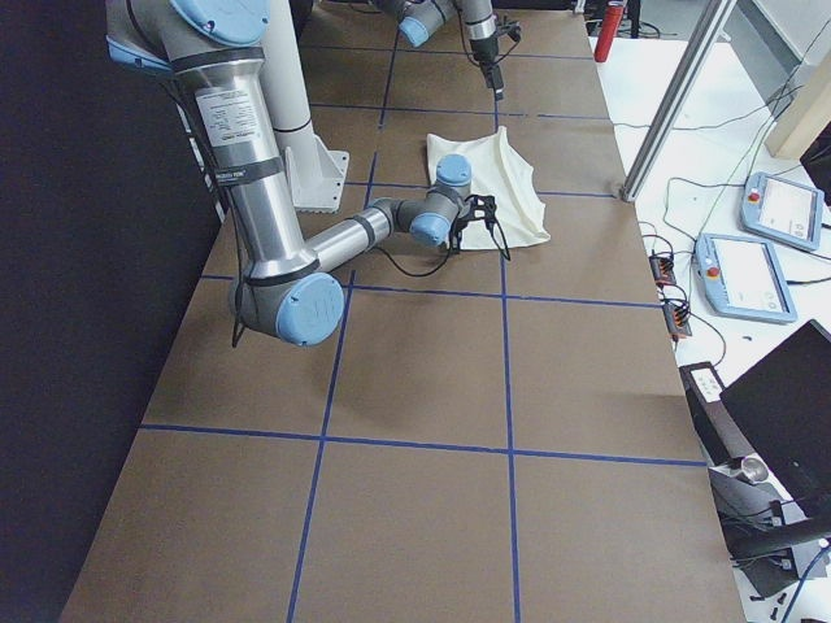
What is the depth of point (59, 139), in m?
0.799
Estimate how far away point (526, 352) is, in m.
1.144
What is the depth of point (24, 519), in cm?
79.1
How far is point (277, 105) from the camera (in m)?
1.205
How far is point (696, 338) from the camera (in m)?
1.282
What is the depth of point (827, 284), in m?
1.392
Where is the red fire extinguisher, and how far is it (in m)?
(612, 24), 1.963 m
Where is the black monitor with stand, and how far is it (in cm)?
(783, 404), 86.4 cm
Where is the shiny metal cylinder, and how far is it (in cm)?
(752, 467), 106.3 cm
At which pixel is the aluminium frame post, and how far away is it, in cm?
(710, 22), 101.8 cm
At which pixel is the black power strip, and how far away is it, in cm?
(677, 314), 128.0 cm
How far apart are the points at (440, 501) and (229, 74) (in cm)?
81.3
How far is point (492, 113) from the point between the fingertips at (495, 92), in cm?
29.2
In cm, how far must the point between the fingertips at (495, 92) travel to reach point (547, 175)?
29.8
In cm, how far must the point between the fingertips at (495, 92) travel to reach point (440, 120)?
30.5
